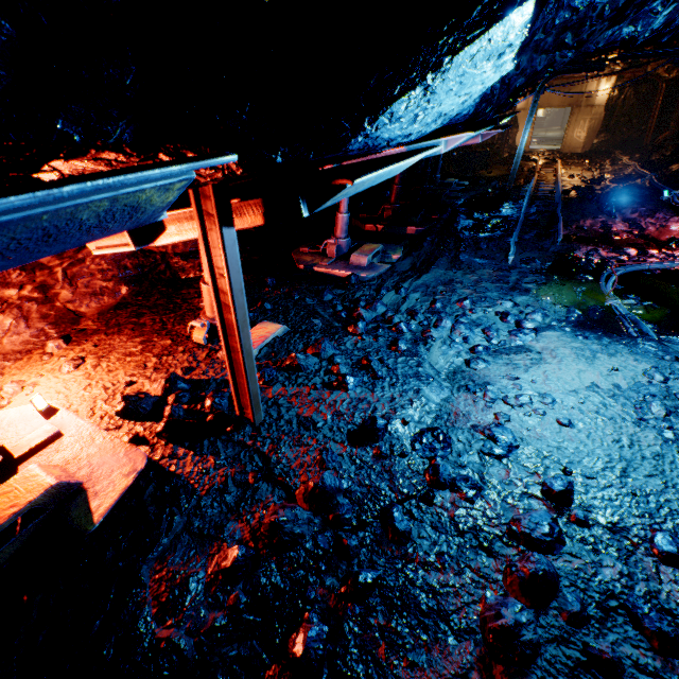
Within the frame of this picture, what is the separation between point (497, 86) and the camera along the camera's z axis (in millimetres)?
5559

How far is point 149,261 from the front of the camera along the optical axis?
5582mm

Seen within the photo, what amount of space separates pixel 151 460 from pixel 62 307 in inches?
130

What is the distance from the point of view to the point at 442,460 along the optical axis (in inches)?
112

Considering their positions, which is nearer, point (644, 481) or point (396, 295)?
point (644, 481)

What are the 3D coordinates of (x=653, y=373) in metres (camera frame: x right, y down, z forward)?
(3.29, 0.36, 3.56)

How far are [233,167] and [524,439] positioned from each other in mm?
3035

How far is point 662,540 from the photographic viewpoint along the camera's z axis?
7.20 feet

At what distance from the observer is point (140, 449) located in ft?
9.32

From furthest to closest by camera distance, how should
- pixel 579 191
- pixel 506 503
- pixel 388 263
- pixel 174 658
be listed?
pixel 579 191 > pixel 388 263 > pixel 506 503 > pixel 174 658

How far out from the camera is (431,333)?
4.43m

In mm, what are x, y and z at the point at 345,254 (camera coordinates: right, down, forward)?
(116, -1705, 6777)

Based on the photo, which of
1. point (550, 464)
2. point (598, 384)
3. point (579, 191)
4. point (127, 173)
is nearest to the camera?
point (127, 173)

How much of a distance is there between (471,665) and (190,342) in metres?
3.88

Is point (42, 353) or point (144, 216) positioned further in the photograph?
point (42, 353)

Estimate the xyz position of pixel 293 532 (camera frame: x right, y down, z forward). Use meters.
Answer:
(-0.31, 1.29, 2.28)

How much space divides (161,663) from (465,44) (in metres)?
3.34

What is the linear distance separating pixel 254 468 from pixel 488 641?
185cm

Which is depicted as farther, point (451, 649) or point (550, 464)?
point (550, 464)

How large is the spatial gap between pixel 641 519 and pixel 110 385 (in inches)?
187

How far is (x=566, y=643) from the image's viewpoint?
184 centimetres

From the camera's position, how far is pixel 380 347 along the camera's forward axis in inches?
165

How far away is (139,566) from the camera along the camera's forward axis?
83.3 inches
